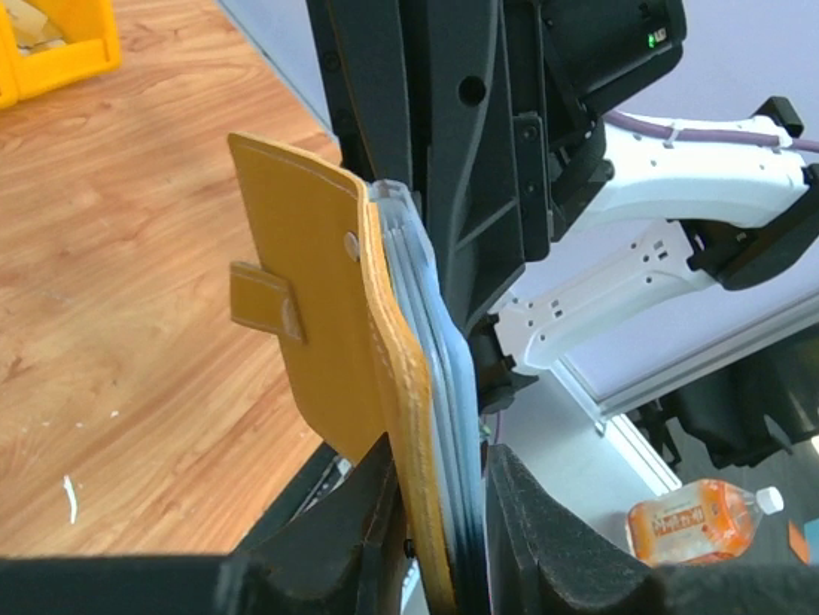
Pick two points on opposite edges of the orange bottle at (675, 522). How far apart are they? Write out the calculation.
Actual span ≈ 16.8 cm
Edges: (628, 525), (759, 518)
Span in pixels = sqrt((759 - 628)^2 + (525 - 518)^2) = 131 px
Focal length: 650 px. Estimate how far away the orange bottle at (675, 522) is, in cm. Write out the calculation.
Distance from the camera = focal length * actual span / span in pixels = 650 * 16.8 / 131 = 83.4 cm
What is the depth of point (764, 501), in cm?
80.1
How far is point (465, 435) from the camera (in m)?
0.108
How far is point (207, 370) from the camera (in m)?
0.558
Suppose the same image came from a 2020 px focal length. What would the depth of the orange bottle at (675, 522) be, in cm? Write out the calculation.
Distance from the camera = focal length * actual span / span in pixels = 2020 * 16.8 / 131 = 259.1 cm
